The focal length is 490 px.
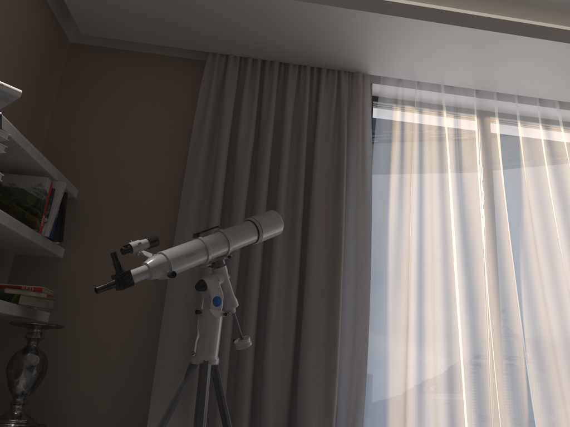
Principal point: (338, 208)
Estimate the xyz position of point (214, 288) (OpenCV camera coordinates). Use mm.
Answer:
(-479, 306, 1879)

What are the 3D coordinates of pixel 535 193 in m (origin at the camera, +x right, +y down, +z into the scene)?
(1.23, -0.10, 3.06)

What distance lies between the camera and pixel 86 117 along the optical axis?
2773 mm

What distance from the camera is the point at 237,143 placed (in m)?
2.74

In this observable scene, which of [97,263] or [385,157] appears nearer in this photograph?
[97,263]

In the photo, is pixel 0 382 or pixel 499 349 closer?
pixel 0 382

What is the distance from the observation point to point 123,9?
2.60 m

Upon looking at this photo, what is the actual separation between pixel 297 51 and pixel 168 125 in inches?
34.0

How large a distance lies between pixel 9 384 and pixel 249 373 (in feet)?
3.26

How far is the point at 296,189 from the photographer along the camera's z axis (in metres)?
2.71

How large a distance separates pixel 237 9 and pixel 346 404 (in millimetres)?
2075

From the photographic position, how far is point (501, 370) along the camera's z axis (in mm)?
2715

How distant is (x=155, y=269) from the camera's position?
5.58 ft

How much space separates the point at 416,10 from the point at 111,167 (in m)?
1.86

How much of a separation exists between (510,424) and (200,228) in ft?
6.43

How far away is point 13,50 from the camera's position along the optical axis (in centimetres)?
230

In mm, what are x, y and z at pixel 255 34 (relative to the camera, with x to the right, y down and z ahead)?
(-464, -977, 2739)

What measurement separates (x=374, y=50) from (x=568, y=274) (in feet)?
5.79

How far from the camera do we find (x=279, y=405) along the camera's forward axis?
2.29 metres

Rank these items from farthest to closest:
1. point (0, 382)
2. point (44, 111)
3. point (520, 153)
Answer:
point (520, 153), point (44, 111), point (0, 382)

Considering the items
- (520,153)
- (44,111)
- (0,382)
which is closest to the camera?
(0,382)

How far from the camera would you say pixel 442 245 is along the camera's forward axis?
282cm

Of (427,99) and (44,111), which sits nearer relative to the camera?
(44,111)
